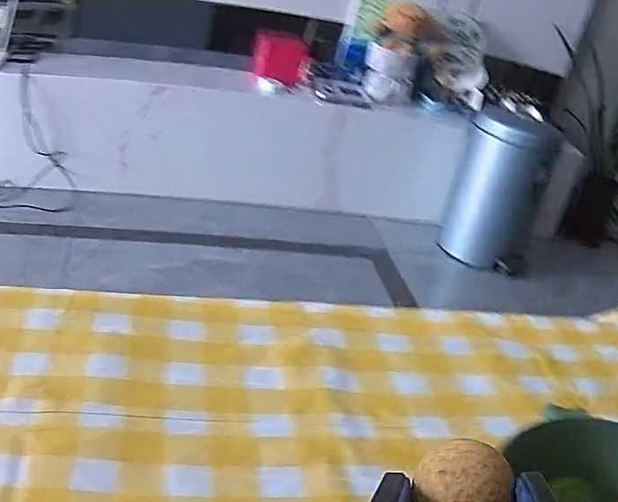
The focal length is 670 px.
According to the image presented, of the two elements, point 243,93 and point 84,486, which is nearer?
point 84,486

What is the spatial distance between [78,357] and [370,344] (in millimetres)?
252

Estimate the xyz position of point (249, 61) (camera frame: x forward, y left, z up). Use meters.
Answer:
(1.890, 0.190, 0.547)

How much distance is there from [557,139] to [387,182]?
0.488 metres

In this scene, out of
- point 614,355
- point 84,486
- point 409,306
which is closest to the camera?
point 84,486

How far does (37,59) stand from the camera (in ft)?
5.406

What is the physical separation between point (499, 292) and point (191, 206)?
833 millimetres

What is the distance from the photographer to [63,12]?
1.722m

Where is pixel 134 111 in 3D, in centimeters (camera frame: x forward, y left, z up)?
(164.2, 45.6, 35.8)

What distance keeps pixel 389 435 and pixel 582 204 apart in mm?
1790

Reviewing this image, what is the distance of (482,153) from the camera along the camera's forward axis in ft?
5.427

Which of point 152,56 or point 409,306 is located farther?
point 152,56

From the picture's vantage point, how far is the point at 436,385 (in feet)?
1.794

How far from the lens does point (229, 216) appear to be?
5.696 ft

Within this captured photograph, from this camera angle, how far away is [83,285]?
1.338 meters

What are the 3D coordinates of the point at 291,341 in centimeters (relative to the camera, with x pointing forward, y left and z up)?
(56.6, 1.6, -7.6)

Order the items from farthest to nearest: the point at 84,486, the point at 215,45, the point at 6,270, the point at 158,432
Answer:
the point at 215,45 > the point at 6,270 > the point at 158,432 > the point at 84,486

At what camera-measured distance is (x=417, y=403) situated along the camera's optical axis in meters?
0.519

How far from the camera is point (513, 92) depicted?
2014 millimetres

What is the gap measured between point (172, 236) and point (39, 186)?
0.429 m

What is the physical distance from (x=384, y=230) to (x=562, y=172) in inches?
23.34

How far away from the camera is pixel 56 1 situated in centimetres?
170.8

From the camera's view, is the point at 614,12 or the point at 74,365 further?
the point at 614,12
